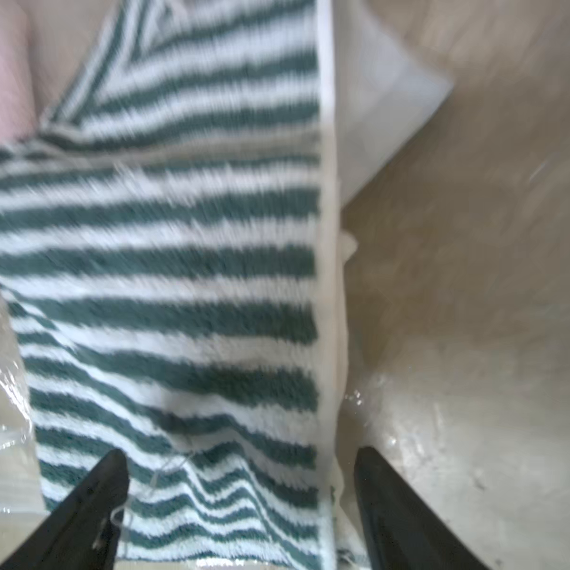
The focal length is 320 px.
Your fingertips get to the striped towel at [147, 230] if you move the hand 1 inch left, 2 inches up and 1 inch forward.
